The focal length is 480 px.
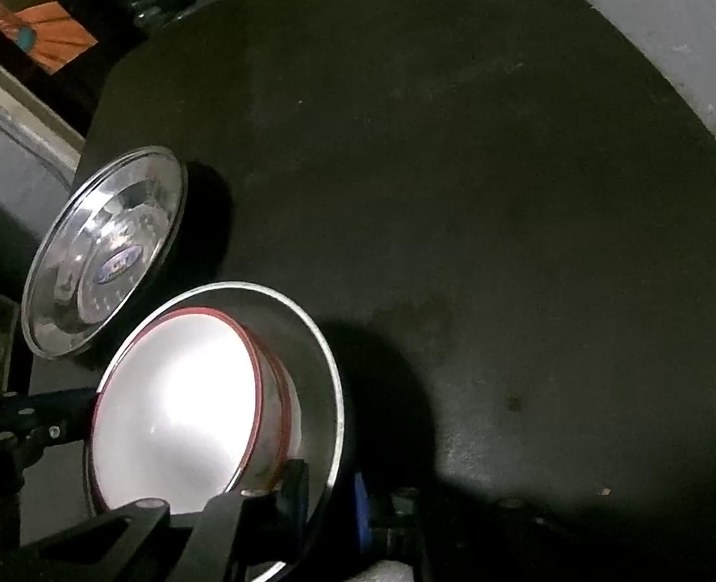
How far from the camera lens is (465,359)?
197 millimetres

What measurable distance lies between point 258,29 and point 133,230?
245mm

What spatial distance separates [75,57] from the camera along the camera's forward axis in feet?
4.62

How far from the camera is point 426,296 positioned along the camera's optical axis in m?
0.22

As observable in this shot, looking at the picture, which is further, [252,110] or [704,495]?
[252,110]

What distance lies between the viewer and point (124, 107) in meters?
0.45

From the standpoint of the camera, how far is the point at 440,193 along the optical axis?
0.794ft

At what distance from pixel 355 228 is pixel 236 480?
156 millimetres

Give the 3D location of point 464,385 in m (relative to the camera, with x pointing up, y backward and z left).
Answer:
(-0.038, -0.192, -0.044)

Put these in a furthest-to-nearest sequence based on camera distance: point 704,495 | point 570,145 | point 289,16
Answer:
point 289,16
point 570,145
point 704,495

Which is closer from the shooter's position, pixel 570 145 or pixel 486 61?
pixel 570 145

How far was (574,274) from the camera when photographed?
196mm

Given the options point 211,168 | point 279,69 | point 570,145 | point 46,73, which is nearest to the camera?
point 570,145

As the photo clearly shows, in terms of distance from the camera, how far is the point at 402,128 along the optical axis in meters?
0.27

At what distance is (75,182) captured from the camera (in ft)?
1.39

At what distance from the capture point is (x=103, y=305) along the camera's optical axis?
0.29m

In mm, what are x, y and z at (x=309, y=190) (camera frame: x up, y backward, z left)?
(59, -277, 27)

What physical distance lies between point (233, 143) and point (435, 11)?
0.19 metres

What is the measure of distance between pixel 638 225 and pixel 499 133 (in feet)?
0.30

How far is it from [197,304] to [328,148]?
5.91 inches

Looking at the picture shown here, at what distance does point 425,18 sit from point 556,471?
12.71 inches

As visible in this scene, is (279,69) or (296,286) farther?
(279,69)

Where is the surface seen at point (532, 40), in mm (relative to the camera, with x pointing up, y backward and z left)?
(171, -277, -118)
